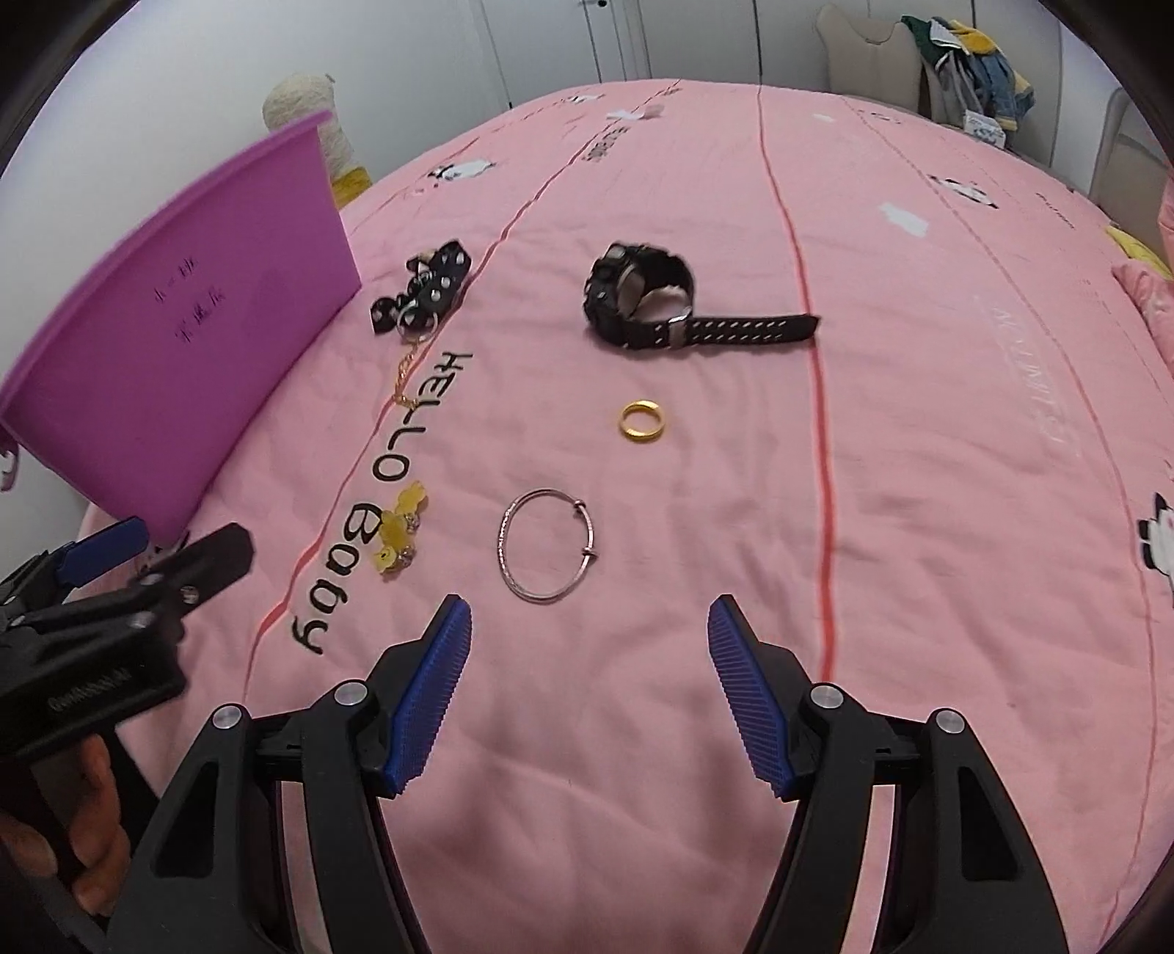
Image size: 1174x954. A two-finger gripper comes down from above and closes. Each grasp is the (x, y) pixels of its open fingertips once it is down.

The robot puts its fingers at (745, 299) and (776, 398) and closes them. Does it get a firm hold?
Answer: No

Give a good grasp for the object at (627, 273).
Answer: [[633, 349], [702, 271]]

